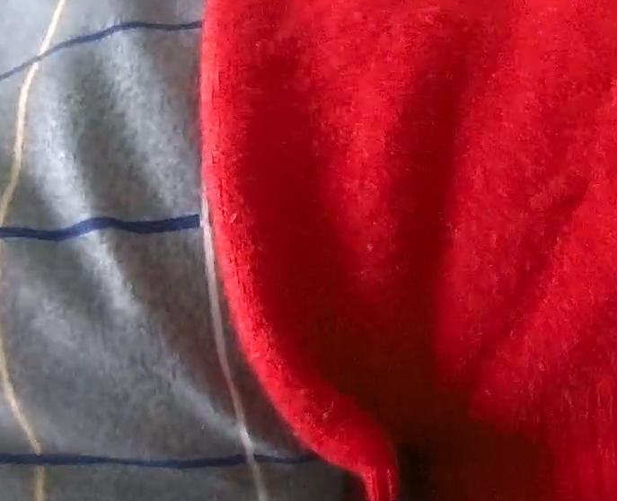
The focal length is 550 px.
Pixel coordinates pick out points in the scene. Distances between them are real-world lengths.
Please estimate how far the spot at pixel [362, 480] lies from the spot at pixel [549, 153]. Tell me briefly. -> Straight line: 2.6 inches.
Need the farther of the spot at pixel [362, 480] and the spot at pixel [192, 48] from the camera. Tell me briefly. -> The spot at pixel [192, 48] is more distant.
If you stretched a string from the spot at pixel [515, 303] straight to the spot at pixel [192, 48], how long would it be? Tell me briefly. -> 3.5 inches
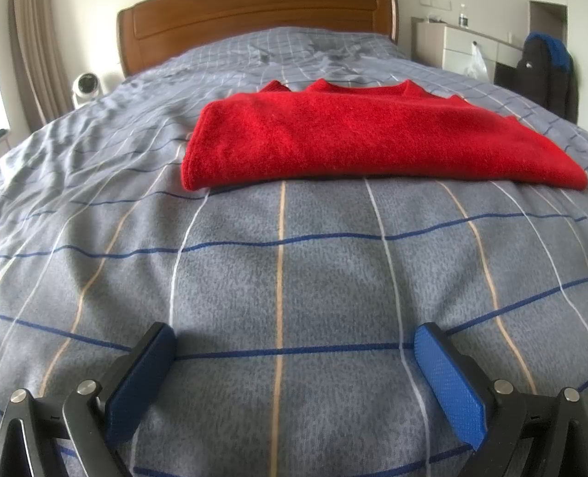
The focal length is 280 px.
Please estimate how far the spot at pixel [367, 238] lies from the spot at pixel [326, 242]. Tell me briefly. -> Straight line: 0.7 inches.
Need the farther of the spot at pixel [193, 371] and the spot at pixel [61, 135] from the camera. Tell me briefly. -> The spot at pixel [61, 135] is more distant.
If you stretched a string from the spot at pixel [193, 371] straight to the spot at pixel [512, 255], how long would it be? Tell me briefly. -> 5.7 inches
